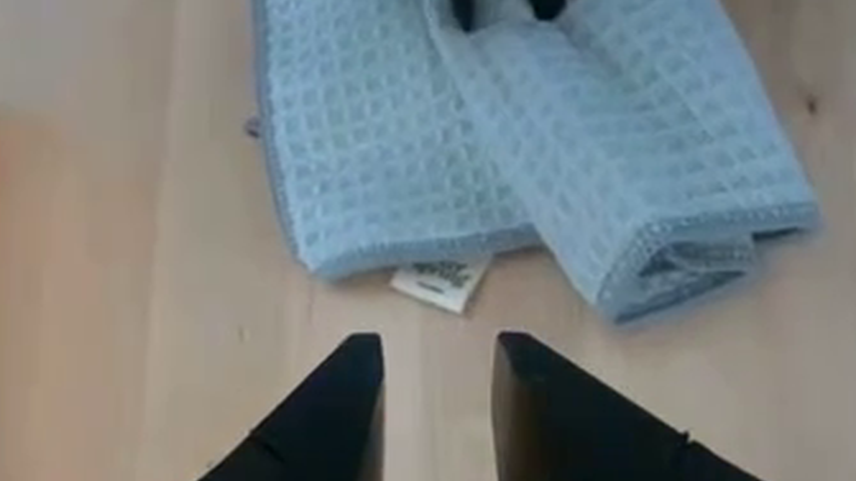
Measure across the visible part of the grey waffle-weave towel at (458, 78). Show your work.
Actual size ≈ 15.2 cm
Endpoints: (261, 102), (741, 46)
Apparent size = √((741 − 261)² + (102 − 46)²) = 483 px
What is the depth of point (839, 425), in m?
0.214
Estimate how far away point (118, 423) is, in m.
0.277
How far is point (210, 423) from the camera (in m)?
0.267
